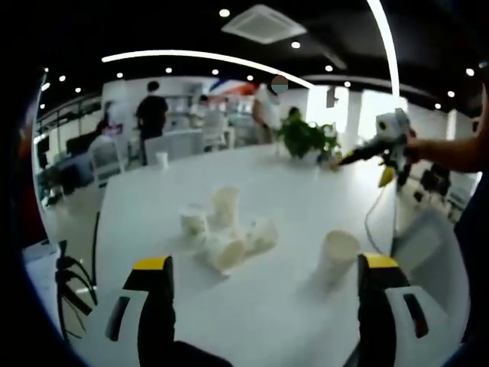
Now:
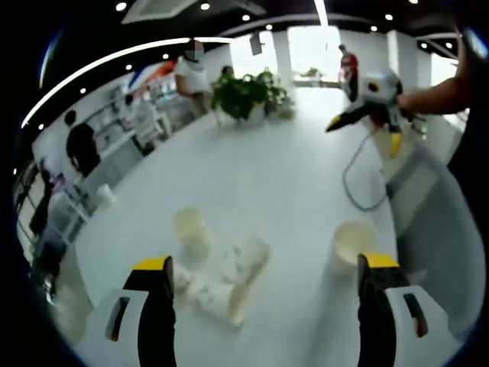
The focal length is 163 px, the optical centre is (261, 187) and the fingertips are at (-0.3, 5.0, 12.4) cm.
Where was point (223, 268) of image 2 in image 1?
[236, 230]
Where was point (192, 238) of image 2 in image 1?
[224, 206]
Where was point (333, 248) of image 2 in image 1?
[324, 246]
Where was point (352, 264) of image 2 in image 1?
[340, 259]
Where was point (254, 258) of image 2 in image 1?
[263, 233]
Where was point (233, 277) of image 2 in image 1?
[240, 237]
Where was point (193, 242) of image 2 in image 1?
[224, 210]
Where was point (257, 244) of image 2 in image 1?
[271, 226]
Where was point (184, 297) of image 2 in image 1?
[194, 238]
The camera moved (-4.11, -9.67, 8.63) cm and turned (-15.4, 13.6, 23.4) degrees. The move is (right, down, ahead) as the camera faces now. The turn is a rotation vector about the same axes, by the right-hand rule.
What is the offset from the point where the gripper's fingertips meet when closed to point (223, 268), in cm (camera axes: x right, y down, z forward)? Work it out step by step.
In image 1: (236, 230)
Lens distortion: too large to triangulate
Depth ≈ 23.1 cm
Right of the camera ≈ -6.0 cm
Down from the camera ≈ 12.8 cm
Offset = (right, down, depth) − fingertips = (-6.0, 12.8, 23.1) − (-0.3, 5.0, 12.4) = (-5.7, 7.8, 10.7) cm
Is that point where the fingertips would close? no
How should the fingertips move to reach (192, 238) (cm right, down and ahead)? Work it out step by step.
In image 1: (224, 206)
Lens distortion: too large to triangulate
Depth ≈ 26.9 cm
Right of the camera ≈ -12.6 cm
Down from the camera ≈ 9.3 cm
Offset = (right, down, depth) − fingertips = (-12.6, 9.3, 26.9) − (-0.3, 5.0, 12.4) = (-12.3, 4.3, 14.5) cm
Is that point where the fingertips would close? no
